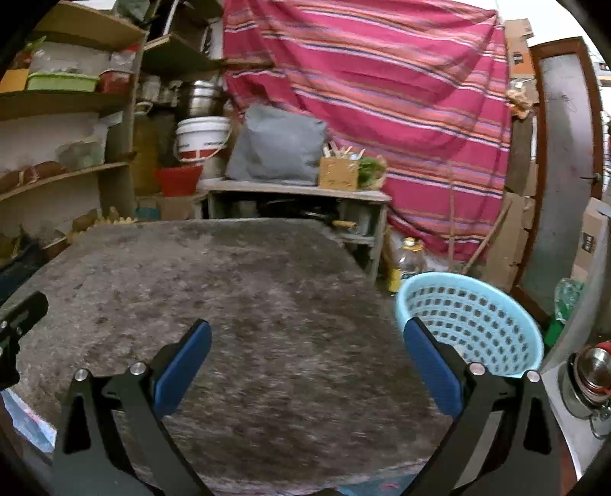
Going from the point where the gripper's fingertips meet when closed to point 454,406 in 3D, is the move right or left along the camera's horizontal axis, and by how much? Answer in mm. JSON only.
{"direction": "right", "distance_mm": 47}

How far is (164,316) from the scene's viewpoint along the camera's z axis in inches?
9.52

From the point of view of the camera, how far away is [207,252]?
0.422 m

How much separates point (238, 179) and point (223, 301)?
93.4 cm

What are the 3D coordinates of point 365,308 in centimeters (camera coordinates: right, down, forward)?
(7.3, 7.2, 27.9)

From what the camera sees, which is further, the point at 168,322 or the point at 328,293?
the point at 328,293

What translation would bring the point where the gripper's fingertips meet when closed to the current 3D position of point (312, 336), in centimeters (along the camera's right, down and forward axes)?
(0.6, 5.4, 10.8)

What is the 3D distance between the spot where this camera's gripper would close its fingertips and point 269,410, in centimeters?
9.6

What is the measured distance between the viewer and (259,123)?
91.8 centimetres

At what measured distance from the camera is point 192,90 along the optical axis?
0.884m

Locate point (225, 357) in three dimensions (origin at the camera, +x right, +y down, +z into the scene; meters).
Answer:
(-0.078, 0.103, 0.200)

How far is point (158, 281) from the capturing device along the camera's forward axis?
0.316m

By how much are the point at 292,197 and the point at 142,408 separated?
1.056 meters

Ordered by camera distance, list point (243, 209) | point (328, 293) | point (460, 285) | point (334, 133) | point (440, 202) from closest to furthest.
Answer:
point (328, 293) < point (460, 285) < point (243, 209) < point (334, 133) < point (440, 202)

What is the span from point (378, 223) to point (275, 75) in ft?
3.216

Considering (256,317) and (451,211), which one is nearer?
(256,317)

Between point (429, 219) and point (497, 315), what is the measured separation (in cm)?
109.9

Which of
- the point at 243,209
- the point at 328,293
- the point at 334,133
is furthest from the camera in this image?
the point at 334,133

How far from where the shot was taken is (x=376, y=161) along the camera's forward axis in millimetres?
1036

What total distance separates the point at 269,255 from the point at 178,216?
0.613 m

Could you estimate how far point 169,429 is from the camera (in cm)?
11.6

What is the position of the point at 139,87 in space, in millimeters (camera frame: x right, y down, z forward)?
(-906, -886, 788)

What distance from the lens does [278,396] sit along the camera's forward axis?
16.6cm

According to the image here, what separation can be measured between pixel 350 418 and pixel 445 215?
1423 mm

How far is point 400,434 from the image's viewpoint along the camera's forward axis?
0.128 m

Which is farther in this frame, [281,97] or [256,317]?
[281,97]

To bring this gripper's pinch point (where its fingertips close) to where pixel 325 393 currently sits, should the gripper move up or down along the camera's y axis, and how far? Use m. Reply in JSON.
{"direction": "down", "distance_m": 0.083}
